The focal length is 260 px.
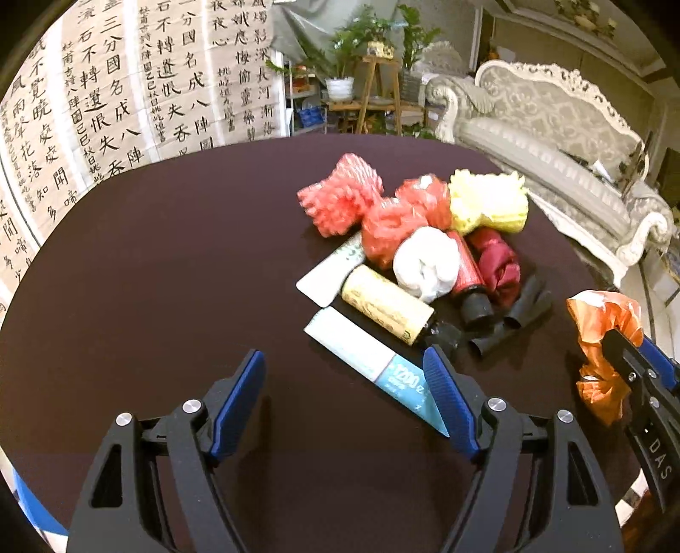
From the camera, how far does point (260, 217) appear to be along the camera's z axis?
0.698ft

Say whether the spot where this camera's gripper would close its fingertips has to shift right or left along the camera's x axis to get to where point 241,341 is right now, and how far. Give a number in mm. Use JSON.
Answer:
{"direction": "left", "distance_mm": 58}

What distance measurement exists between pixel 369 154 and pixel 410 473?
33.6 centimetres

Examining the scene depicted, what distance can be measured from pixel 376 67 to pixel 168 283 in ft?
5.132

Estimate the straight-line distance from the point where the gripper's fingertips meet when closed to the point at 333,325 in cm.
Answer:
1.6

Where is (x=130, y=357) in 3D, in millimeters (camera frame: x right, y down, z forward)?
(-139, 47, 123)

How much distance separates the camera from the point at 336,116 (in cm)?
138.9

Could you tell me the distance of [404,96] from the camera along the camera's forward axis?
3.798ft

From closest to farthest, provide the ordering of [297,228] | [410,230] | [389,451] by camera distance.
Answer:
[389,451]
[410,230]
[297,228]

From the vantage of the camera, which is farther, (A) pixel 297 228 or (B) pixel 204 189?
(B) pixel 204 189

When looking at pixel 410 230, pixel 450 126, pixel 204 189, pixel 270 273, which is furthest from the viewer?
pixel 450 126

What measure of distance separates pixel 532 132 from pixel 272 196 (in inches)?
85.22

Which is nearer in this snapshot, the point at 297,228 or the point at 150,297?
the point at 150,297

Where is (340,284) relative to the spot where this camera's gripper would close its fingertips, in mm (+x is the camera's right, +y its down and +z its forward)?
(-2, -36, 31)

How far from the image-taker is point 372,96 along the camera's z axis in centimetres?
117.8

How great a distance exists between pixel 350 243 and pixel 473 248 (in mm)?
97

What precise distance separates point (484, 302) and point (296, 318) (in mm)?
112

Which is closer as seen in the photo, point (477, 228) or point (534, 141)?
point (477, 228)

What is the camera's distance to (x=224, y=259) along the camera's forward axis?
0.589 ft

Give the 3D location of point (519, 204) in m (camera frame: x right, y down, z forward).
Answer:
(0.138, -0.064, 0.164)

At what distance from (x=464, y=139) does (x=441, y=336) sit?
1.742 m

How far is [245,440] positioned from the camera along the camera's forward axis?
104 millimetres

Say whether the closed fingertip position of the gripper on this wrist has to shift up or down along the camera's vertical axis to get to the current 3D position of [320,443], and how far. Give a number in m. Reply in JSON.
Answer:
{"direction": "down", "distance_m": 0.039}

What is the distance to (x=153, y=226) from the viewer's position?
210 mm

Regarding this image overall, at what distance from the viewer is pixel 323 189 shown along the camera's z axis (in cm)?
16.2

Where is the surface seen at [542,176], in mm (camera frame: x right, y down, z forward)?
(1159, -643, 1090)

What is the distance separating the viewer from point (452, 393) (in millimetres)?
78
